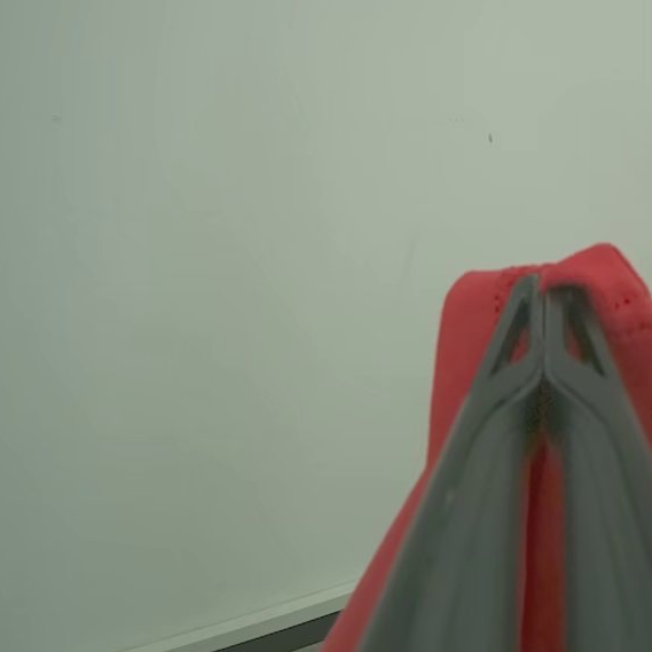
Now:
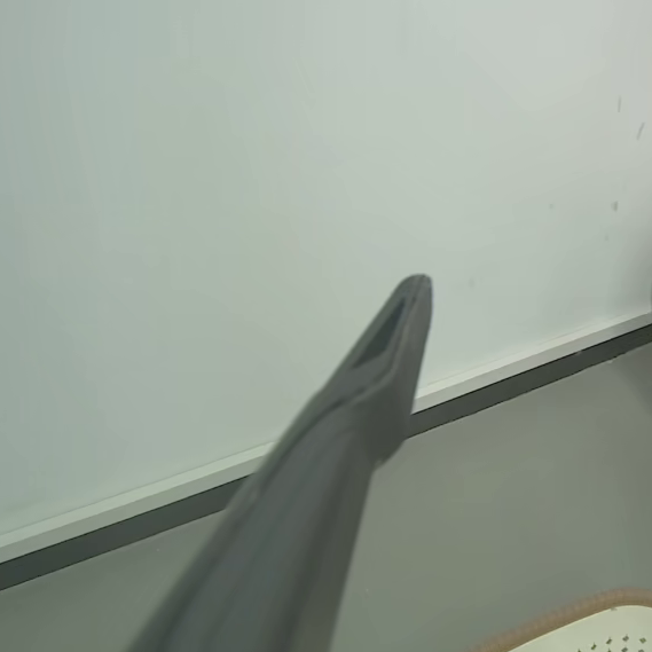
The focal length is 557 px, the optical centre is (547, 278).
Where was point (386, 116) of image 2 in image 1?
[393, 308]
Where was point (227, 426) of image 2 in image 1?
[192, 588]
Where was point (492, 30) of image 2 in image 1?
[491, 245]
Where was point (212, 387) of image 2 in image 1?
[187, 546]
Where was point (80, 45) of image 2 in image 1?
[148, 238]
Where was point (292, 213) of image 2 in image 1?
[296, 386]
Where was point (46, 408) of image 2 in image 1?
[25, 553]
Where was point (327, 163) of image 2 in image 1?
[335, 345]
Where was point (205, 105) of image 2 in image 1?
[240, 292]
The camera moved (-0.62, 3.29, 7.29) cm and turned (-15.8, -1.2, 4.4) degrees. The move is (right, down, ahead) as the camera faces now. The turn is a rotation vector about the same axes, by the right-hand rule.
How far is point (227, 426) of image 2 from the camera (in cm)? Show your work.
Match in image 1: (192, 588)
Lens distortion: too large to triangulate
Depth ≈ 58.9 cm
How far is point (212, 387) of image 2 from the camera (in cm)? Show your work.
Match in image 1: (187, 546)
Lens distortion: too large to triangulate
Depth ≈ 55.9 cm
